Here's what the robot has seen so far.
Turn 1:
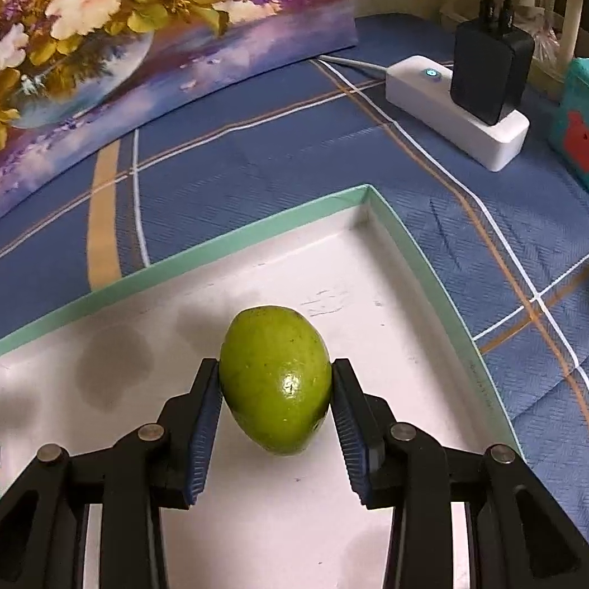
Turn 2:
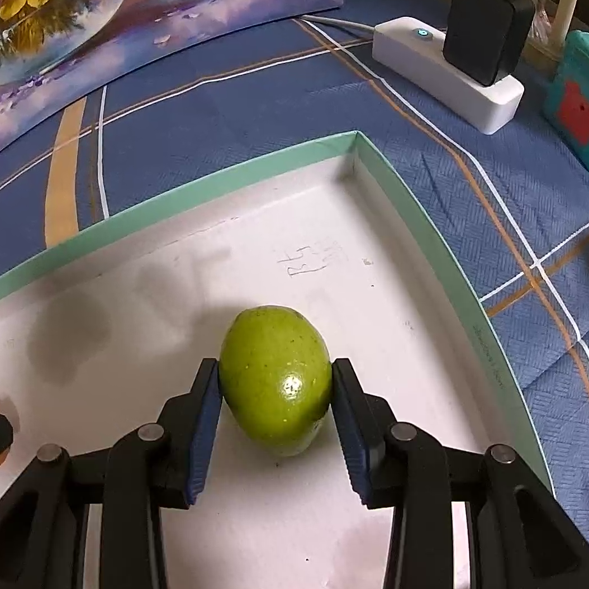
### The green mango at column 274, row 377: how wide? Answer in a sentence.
From the image, the width of the green mango at column 274, row 377 is estimated at 36 millimeters.

